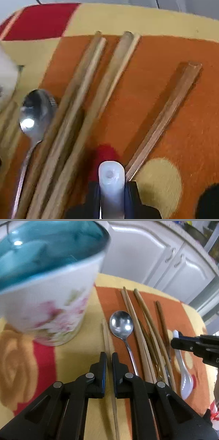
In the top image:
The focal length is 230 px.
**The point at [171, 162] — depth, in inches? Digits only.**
5.2

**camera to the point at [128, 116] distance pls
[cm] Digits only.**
15.9

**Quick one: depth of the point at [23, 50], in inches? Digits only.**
10.2

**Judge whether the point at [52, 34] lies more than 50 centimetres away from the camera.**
No.

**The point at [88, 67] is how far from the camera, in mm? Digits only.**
188

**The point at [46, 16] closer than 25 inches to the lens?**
Yes.

